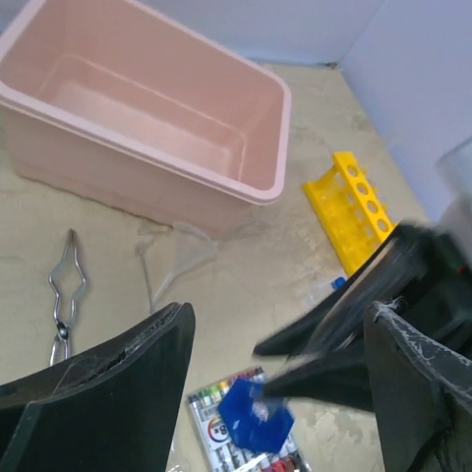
the translucent funnel seen at 196,248 approach depth from the gripper tips (centimetres) ... 27.4
the translucent funnel seen at 196,248 lateral offset relative to the gripper (centimetres; use signs: + is right) ... -12.4
